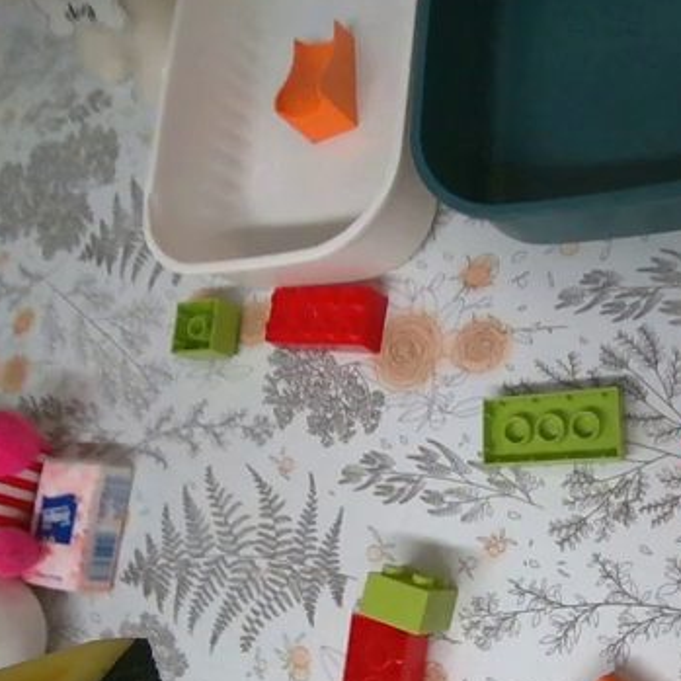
1. Facing the camera, which way do I nudge the small lime green brick located at <207, 322> so it gets nearer the lime green lego located at <572, 424>, my left or right?
left
2. If the arm swaps the places of the lime green lego located at <572, 424> and the small lime green brick located at <207, 322>, which way does the lime green lego located at <572, 424> travel in the image, right or left?
left
